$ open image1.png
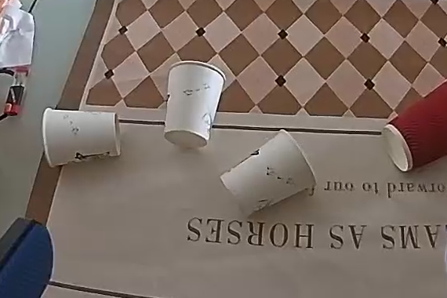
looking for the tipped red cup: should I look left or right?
right
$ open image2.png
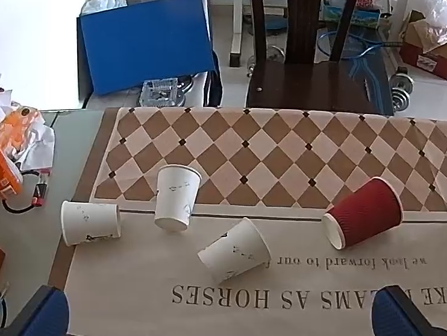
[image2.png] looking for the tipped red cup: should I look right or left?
right
